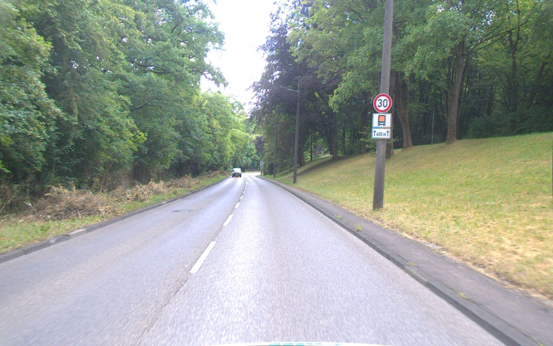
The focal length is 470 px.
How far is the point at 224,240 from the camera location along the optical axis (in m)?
10.3

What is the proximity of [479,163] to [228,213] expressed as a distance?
1061cm

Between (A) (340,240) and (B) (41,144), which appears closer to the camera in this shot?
(A) (340,240)

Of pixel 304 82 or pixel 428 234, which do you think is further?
pixel 304 82

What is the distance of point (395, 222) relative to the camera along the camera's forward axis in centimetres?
1254

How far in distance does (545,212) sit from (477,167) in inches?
375

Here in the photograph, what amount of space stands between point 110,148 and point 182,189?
9.51 meters

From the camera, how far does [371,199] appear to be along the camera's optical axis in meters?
18.3

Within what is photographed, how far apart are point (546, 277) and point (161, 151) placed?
91.3 ft

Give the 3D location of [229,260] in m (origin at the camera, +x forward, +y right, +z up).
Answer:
(8.05, -0.89, -1.48)

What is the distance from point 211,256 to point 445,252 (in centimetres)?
418

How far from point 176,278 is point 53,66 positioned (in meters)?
11.7

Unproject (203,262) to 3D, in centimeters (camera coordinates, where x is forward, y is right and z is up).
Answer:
(779, -130, -147)

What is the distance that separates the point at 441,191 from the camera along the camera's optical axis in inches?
622

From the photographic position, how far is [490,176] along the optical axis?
1565 centimetres

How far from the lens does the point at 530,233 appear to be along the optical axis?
8.00 meters

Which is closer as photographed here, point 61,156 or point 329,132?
point 61,156

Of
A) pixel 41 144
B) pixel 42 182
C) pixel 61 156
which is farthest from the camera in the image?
pixel 61 156

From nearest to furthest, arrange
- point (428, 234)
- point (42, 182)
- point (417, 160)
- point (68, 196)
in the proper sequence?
1. point (428, 234)
2. point (68, 196)
3. point (42, 182)
4. point (417, 160)

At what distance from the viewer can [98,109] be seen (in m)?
16.9

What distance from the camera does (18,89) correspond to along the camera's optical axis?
1081 cm

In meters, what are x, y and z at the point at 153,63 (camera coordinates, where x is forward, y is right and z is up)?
(29.05, -7.94, 6.37)

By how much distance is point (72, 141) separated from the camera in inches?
622
